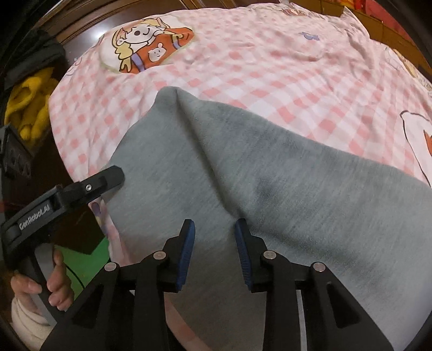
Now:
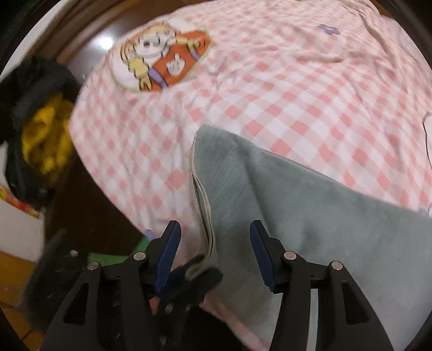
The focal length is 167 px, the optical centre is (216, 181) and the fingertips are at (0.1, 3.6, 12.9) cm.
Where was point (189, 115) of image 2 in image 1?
[154, 86]
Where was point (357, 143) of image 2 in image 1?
[324, 115]
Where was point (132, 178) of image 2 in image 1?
[91, 148]
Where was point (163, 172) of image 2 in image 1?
[118, 139]
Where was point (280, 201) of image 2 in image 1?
[224, 150]
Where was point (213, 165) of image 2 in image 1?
[163, 121]
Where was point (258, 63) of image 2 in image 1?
[231, 53]
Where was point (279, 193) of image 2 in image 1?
[220, 140]
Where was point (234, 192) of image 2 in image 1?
[178, 144]
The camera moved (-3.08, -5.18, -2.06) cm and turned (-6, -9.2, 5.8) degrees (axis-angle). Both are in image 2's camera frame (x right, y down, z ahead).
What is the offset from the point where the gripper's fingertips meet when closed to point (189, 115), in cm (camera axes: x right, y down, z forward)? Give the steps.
Same point in image 1: (154, 86)
Lens distortion: too large to triangulate
Depth by eye ≈ 19.7 cm
Right of the camera ≈ -3.4 cm
Down from the camera ≈ -8.3 cm
Offset = (right, down, depth) − fingertips = (-3.4, -8.3, 19.7) − (0.1, 3.6, 12.9) = (-3.5, -11.9, 6.8) cm
Between the fingers? no
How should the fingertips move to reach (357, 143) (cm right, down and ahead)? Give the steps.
Same point in image 1: (324, 115)
Lens distortion: too large to triangulate
Depth by eye ≈ 13.1 cm
Right of the camera ≈ 15.5 cm
Down from the camera ≈ -4.2 cm
Offset = (right, down, depth) − fingertips = (15.5, -4.2, 13.1) − (0.1, 3.6, 12.9) = (15.4, -7.8, 0.2) cm
Between the fingers? no
